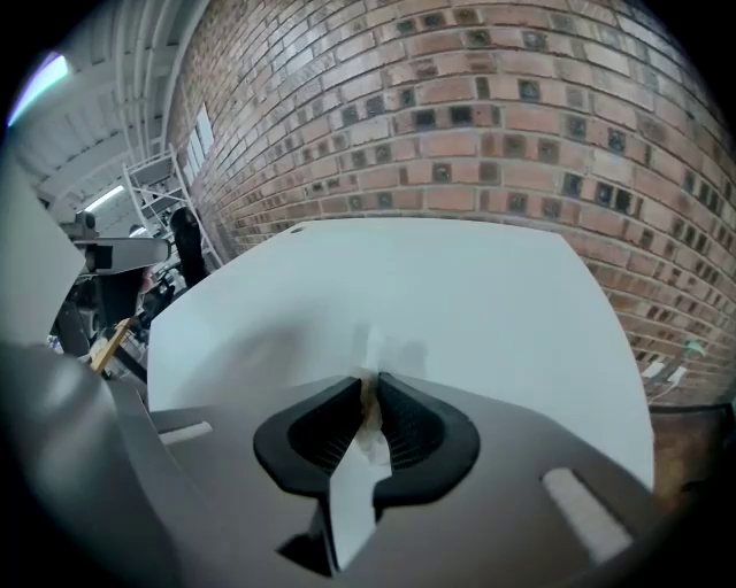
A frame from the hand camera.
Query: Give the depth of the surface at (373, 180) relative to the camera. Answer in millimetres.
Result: Roughly 420 mm from the viewpoint.
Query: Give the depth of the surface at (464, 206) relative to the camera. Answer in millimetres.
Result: Roughly 348 mm from the viewpoint.
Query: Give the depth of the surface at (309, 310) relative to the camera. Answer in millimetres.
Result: Roughly 201 mm from the viewpoint.
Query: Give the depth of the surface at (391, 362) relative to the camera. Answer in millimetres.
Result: Roughly 139 mm from the viewpoint.
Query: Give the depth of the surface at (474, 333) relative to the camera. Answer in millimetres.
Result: Roughly 137 mm from the viewpoint.
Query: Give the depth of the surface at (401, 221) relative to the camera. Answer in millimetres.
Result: Roughly 411 mm from the viewpoint.
